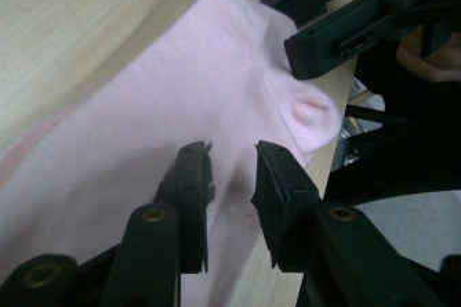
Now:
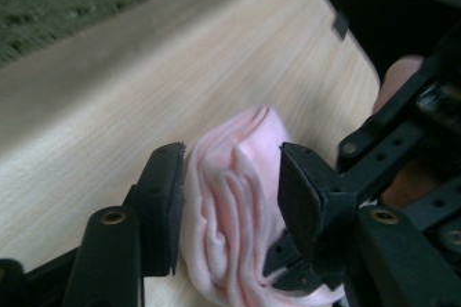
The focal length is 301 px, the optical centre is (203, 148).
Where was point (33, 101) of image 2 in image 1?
out of view
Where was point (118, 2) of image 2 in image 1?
out of view
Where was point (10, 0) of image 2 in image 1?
out of view
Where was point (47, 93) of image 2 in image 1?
out of view
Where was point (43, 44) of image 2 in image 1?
out of view
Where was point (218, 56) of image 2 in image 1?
out of view
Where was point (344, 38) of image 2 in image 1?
out of view
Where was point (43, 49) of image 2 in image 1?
out of view
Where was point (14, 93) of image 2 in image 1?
out of view
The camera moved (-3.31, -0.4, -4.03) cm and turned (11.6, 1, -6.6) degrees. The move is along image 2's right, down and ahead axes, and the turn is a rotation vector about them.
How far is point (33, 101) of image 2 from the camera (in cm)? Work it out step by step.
Same point in image 1: out of view, so can't triangulate
Depth ≈ 11.1 cm
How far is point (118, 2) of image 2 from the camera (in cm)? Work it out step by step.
Same point in image 1: out of view, so can't triangulate
Depth ≈ 13.7 cm
